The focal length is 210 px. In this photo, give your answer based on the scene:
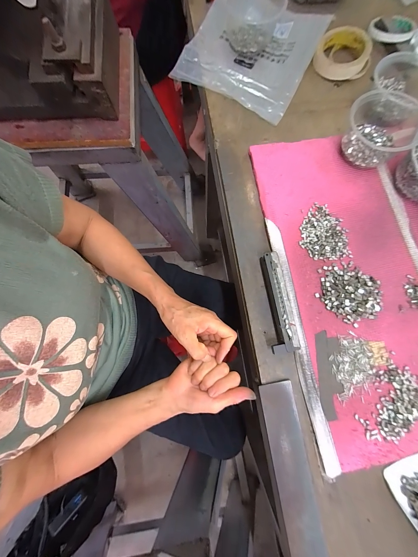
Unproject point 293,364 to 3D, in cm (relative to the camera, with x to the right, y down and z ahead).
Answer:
(13.1, 13.4, 32.3)

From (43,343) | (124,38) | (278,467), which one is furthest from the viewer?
(124,38)

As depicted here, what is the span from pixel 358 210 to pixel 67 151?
0.585 metres

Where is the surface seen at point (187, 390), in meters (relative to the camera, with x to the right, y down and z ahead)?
(-0.032, 0.166, 0.308)

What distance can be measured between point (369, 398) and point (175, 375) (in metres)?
0.289

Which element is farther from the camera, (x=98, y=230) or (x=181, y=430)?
(x=181, y=430)

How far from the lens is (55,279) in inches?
9.16

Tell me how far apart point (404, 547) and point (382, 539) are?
2.9 centimetres

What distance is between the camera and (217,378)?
296 millimetres

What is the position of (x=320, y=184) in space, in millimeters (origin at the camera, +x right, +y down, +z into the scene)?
(197, -167, 368)

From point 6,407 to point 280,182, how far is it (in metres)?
0.461

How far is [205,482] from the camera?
0.465 metres

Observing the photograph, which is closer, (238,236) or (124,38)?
(238,236)

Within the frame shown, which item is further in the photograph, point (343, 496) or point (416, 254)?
point (416, 254)

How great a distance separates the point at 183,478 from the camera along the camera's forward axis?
0.479 m

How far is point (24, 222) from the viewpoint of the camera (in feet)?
0.695

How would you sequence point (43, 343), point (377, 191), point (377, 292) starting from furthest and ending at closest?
point (377, 191), point (377, 292), point (43, 343)

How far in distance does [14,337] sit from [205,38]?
2.033ft

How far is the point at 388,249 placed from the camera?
1.137 ft

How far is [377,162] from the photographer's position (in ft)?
1.167

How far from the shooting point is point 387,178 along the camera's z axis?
1.195 ft

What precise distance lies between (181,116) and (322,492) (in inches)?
61.91

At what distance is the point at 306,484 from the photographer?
28.9cm
